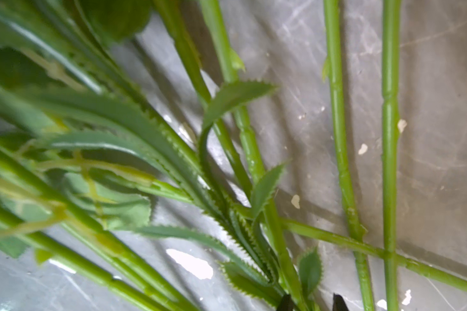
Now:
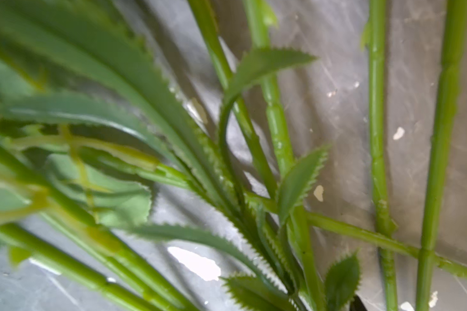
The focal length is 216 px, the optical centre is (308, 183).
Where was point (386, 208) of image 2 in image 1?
[355, 215]
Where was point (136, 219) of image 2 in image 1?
[138, 223]
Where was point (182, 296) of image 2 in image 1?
[178, 292]
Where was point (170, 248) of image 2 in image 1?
[168, 250]
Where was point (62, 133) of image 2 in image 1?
[76, 157]
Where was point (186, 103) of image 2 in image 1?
[178, 127]
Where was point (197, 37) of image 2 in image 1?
[184, 74]
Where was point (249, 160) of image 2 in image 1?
[232, 174]
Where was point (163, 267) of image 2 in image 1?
[162, 267]
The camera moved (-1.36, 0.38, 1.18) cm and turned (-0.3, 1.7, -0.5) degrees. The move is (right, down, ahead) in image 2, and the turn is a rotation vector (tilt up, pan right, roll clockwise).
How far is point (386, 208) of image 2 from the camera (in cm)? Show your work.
Same point in image 1: (355, 215)
Lens distortion: small
Corrected for the turn = (355, 215) rotated by (0.3, -1.7, 0.5) degrees = (348, 214)
Disparity in x = 348 − 386 = -38 px
Pixels from centre = 348 − 308 = 40 px
Depth = (focal length × move right − pixels from centre × move ahead) / disparity = (216 × (-1.36) − 40 × 1.18) / (-38) = (-293.76 − 47.2) / (-38) = -340.96 / (-38) = 9.0 cm
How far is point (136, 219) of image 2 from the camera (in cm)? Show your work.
Same point in image 1: (138, 223)
Lens distortion: small
Corrected for the turn = (138, 223) rotated by (0.3, -1.7, 0.5) degrees = (127, 221)
Disparity in x = 127 − 136 = -9 px, too small to triangulate
Estimated depth ≈ 9.3 cm
